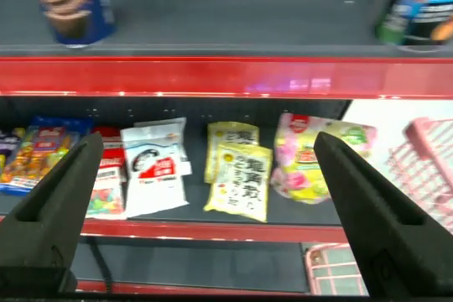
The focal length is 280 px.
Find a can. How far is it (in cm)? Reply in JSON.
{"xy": [80, 18], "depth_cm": 26.7}
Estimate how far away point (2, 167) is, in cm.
71.3
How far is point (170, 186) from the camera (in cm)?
63.7
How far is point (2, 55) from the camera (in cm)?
29.3
